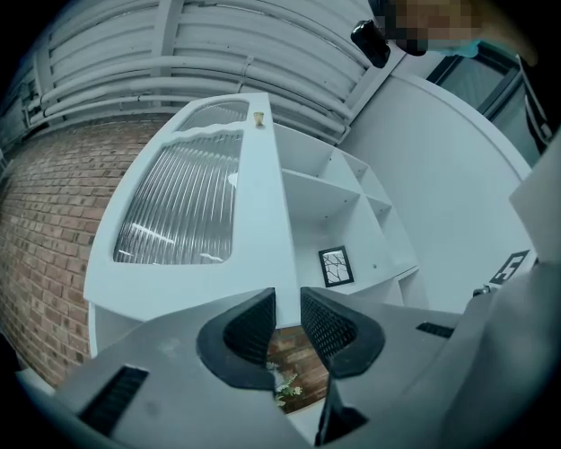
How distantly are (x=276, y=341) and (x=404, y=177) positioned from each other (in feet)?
4.14

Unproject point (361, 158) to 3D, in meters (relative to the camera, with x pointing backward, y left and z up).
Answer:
(-1.113, -0.780, 0.640)

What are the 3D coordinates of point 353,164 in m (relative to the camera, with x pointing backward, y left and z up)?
(-0.707, -0.432, 0.356)

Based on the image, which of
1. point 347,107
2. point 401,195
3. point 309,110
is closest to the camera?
point 401,195

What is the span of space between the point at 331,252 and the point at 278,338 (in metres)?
0.39

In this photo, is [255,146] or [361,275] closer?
[255,146]

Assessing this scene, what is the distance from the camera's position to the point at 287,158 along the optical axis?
642 millimetres

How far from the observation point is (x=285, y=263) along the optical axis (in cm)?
12.1

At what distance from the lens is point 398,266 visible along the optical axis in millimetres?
516

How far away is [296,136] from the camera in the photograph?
543 mm

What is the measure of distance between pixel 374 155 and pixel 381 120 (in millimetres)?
373

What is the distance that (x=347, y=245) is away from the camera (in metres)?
0.52

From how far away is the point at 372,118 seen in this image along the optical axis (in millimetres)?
965

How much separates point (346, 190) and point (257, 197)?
0.41m

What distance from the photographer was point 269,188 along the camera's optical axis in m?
0.15

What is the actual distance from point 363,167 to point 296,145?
0.47 meters

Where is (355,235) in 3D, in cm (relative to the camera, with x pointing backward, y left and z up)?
(-49.0, -29.6, -4.5)

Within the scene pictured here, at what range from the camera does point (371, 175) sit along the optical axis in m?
0.71

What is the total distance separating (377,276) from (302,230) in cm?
33.9

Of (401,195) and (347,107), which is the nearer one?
(401,195)

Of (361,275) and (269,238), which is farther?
(361,275)

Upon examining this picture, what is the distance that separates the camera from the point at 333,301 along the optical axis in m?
0.08

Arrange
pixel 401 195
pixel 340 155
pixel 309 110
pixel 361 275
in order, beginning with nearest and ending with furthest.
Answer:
1. pixel 361 275
2. pixel 340 155
3. pixel 401 195
4. pixel 309 110
